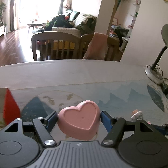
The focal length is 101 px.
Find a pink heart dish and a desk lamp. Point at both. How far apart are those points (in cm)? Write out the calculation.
Pink heart dish: pixel (79, 123), depth ≈ 12.8 cm
Desk lamp: pixel (159, 56), depth ≈ 48.1 cm
Gap in the image plane ≈ 59.8 cm
Depth gap = 48.1 - 12.8 = 35.3 cm
Distance = √(gap in the image plane² + depth gap²) = √(59.8² + 35.3²) = 69.4 cm
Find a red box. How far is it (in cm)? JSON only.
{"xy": [9, 107], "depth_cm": 18.5}
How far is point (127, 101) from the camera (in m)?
0.37
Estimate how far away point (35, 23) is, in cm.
223.5
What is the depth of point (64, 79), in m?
0.39
